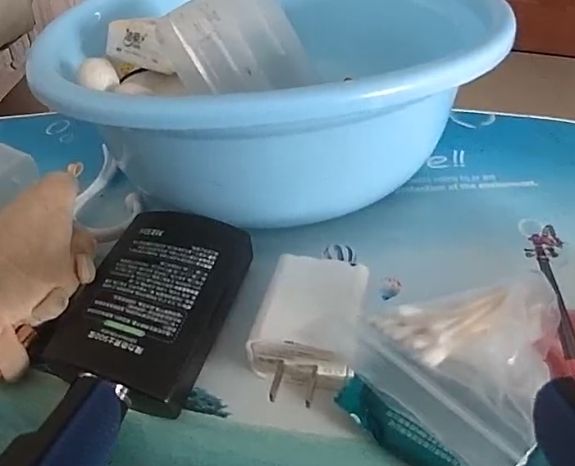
the white charger plug at pixel (305, 324) distance to camera (millimeters) ... 172
the black tube at pixel (157, 304) depth value (millimeters) ... 188
the black tube at pixel (157, 304) to the white charger plug at pixel (305, 324) straight line (millimeters) ... 58
camera depth of the point at (43, 53) (millimeters) ... 212
the point at (545, 142) or the point at (246, 302) in front ... point at (246, 302)
the point at (355, 365) z-depth (millimeters) ... 165
depth at the point at (202, 181) (millimeters) ... 204
